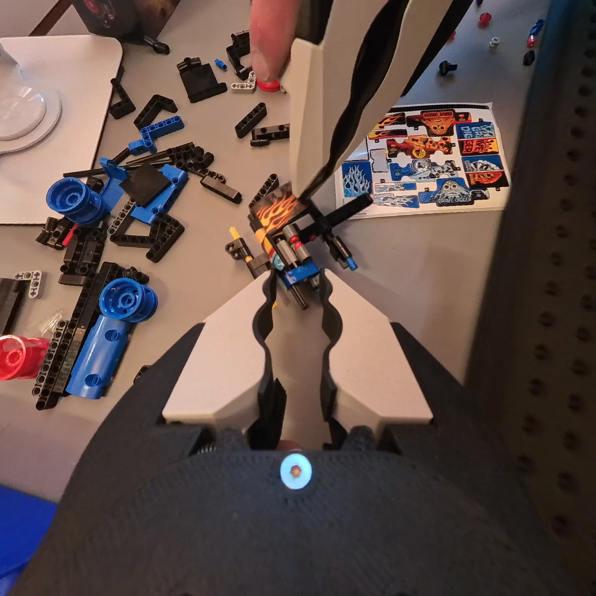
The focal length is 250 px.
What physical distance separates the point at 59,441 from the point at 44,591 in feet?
0.644

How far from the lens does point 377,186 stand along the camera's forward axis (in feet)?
0.698

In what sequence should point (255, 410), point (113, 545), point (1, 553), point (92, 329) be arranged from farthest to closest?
point (92, 329) → point (1, 553) → point (255, 410) → point (113, 545)

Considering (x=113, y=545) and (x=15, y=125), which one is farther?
(x=15, y=125)

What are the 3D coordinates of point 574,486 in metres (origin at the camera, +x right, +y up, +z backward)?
(0.153, -0.104, -0.138)

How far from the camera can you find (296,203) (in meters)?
0.148

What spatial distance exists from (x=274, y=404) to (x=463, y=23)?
40.6 cm

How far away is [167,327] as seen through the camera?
0.630 feet

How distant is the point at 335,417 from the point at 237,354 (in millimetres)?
35

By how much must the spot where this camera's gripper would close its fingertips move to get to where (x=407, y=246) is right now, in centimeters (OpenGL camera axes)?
(8.7, 2.6, -4.8)

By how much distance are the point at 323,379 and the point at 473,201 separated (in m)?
0.216

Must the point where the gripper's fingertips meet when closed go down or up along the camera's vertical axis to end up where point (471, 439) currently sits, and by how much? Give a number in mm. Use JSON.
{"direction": "down", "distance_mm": 48}

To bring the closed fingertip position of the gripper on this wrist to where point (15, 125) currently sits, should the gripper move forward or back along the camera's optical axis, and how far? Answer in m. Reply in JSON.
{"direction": "forward", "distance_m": 0.082}

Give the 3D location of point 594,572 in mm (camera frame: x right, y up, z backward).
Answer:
(152, -141, -129)

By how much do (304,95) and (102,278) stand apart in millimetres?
194

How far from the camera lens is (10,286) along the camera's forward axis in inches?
7.72

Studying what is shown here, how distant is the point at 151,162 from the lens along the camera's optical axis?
0.226 m

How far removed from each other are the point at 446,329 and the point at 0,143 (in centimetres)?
42.4

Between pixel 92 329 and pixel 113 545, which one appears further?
pixel 92 329

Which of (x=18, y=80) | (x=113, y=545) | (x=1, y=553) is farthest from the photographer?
(x=18, y=80)

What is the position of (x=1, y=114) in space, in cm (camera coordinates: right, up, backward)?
(-28.2, 17.5, -23.8)

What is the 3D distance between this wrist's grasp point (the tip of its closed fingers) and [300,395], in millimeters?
87

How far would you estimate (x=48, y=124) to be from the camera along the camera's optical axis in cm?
23.6

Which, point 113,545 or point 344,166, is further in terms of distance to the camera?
point 344,166

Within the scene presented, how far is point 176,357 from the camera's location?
0.079 meters

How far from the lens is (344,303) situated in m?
0.104

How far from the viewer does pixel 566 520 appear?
0.134 m
